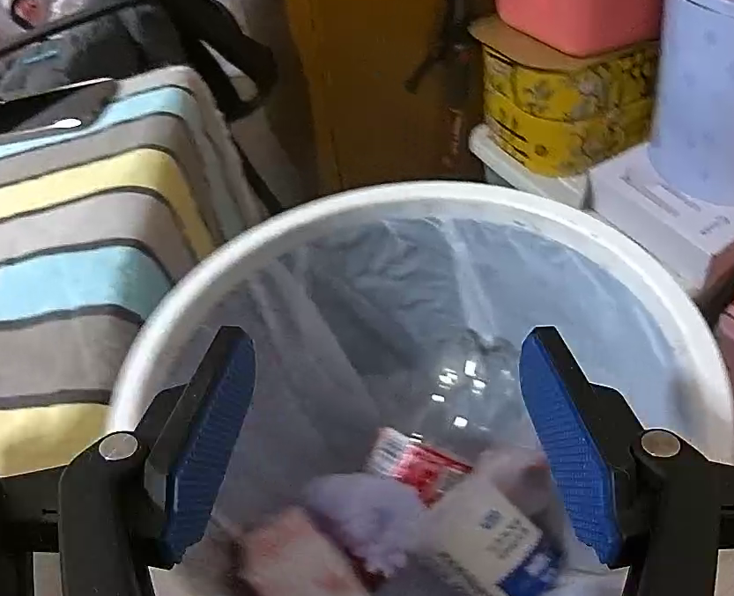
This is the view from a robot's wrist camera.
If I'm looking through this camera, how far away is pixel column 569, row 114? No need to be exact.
60 cm
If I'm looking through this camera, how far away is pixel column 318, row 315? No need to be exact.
29 cm
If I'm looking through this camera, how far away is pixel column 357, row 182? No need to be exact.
79 cm
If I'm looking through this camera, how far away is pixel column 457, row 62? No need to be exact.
70 cm
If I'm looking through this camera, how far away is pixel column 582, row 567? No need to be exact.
19 cm
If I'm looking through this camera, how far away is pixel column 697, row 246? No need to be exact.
50 cm
